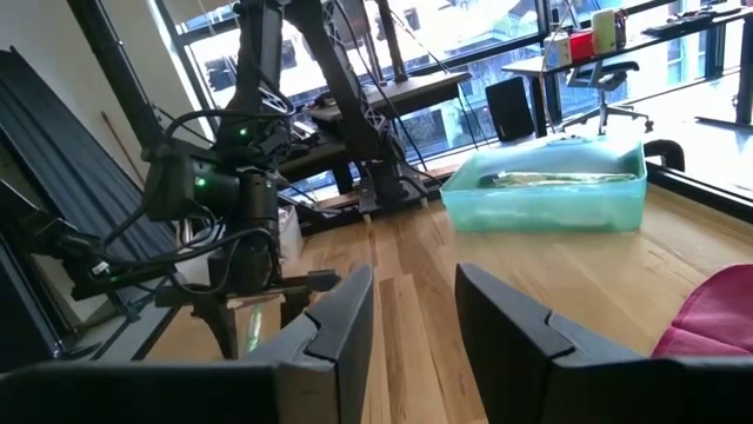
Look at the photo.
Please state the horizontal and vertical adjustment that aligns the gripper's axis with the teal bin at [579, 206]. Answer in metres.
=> 0.23 metres right, 0.10 metres down
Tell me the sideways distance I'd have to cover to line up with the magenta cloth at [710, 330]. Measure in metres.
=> 0.25 metres right
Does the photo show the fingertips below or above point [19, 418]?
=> above
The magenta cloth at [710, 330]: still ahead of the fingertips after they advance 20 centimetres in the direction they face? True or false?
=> false
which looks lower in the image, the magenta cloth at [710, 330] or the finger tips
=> the magenta cloth at [710, 330]
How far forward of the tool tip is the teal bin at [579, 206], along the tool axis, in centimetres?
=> 34 centimetres
